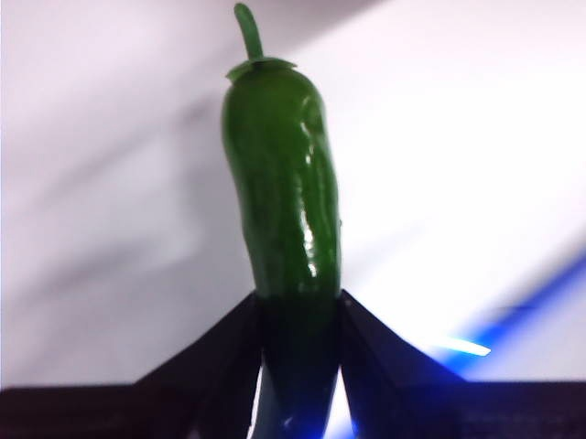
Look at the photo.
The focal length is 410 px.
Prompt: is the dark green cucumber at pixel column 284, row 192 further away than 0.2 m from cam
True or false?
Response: false

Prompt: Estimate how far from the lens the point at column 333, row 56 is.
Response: about 21.3 cm

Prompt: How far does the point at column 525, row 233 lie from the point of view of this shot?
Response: about 22.8 cm

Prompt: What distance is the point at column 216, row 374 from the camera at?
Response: about 8.7 cm

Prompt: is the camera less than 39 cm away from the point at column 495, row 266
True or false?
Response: true

